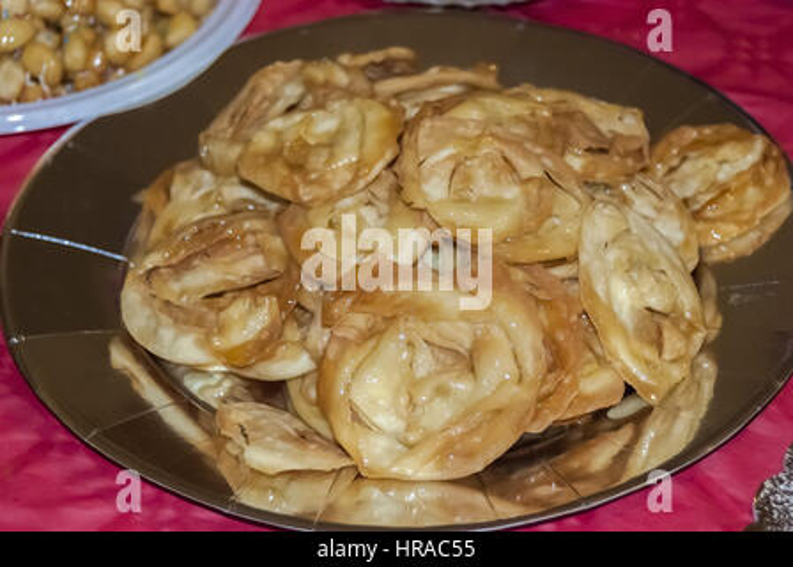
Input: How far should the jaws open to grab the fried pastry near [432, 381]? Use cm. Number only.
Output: 8.0
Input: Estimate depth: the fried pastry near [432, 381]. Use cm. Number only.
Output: 59.7
